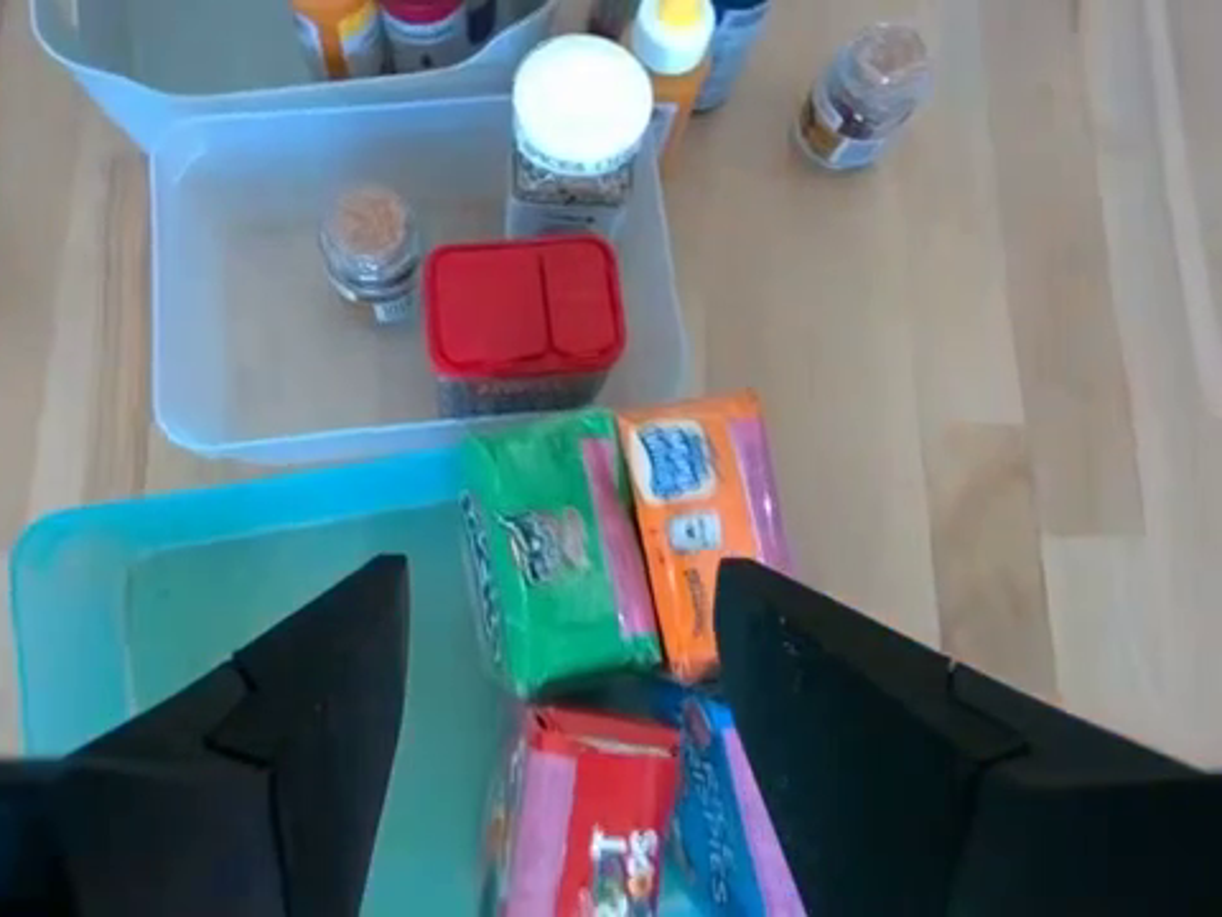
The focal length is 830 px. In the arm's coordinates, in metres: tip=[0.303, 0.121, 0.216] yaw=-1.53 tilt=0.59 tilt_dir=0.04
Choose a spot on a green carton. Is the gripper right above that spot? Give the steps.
Green carton: pixel (548, 546)
Going straight down, the gripper lands at: (531, 619)
Error right in the picture ≈ 0.004 m
Error up in the picture ≈ 0.019 m
Picture right, in the arm's axes = (cos(yaw), sin(yaw)) = (cos(-1.53), sin(-1.53)) = (0.041, -0.999)
Picture up, in the arm's axes = (-sin(yaw), cos(yaw)) = (0.999, 0.041)
Move = error right × picture right + error up × picture up = 0.004 × (0.041, -0.999) + 0.019 × (0.999, 0.041) = (0.019, -0.003) m
New position = tip + move = (0.303, 0.121) + (0.019, -0.003) = (0.322, 0.118) m
Distance to move = √(0.019² + (-0.003)²) = 0.019 m
Lined up (within 0.02 m)? 0.019 < 0.02, so yes
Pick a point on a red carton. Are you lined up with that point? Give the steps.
Red carton: pixel (599, 803)
Going straight down, the gripper lands at: (531, 619)
Error right in the picture ≈ 0.016 m
Error up in the picture ≈ -0.045 m
Picture right, in the arm's axes = (cos(yaw), sin(yaw)) = (cos(-1.53), sin(-1.53)) = (0.041, -0.999)
Picture up, in the arm's axes = (-sin(yaw), cos(yaw)) = (0.999, 0.041)
Move = error right × picture right + error up × picture up = 0.016 × (0.041, -0.999) + (-0.045) × (0.999, 0.041) = (-0.044, -0.018) m
New position = tip + move = (0.303, 0.121) + (-0.044, -0.018) = (0.259, 0.103) m
Distance to move = √((-0.044)² + (-0.018)²) = 0.048 m
Lined up (within 0.02 m)? 0.048 ≥ 0.02, so no
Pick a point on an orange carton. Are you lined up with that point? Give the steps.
Orange carton: pixel (698, 520)
Going straight down, the gripper lands at: (531, 619)
Error right in the picture ≈ 0.043 m
Error up in the picture ≈ 0.025 m
Picture right, in the arm's axes = (cos(yaw), sin(yaw)) = (cos(-1.53), sin(-1.53)) = (0.041, -0.999)
Picture up, in the arm's axes = (-sin(yaw), cos(yaw)) = (0.999, 0.041)
Move = error right × picture right + error up × picture up = 0.043 × (0.041, -0.999) + 0.025 × (0.999, 0.041) = (0.027, -0.042) m
New position = tip + move = (0.303, 0.121) + (0.027, -0.042) = (0.330, 0.079) m
Distance to move = √(0.027² + (-0.042)²) = 0.050 m
Lined up (within 0.02 m)? 0.050 ≥ 0.02, so no
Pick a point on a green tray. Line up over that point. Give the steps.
Green tray: pixel (194, 612)
Going straight down, the gripper lands at: (531, 619)
Error right in the picture ≈ -0.129 m
Error up in the picture ≈ 0.006 m
Picture right, in the arm's axes = (cos(yaw), sin(yaw)) = (cos(-1.53), sin(-1.53)) = (0.041, -0.999)
Picture up, in the arm's axes = (-sin(yaw), cos(yaw)) = (0.999, 0.041)
Move = error right × picture right + error up × picture up = -0.129 × (0.041, -0.999) + 0.006 × (0.999, 0.041) = (0.001, 0.129) m
New position = tip + move = (0.303, 0.121) + (0.001, 0.129) = (0.304, 0.250) m
Distance to move = √(0.001² + 0.129²) = 0.129 m
Lined up already (within 0.02 m)? 0.129 ≥ 0.02, so no
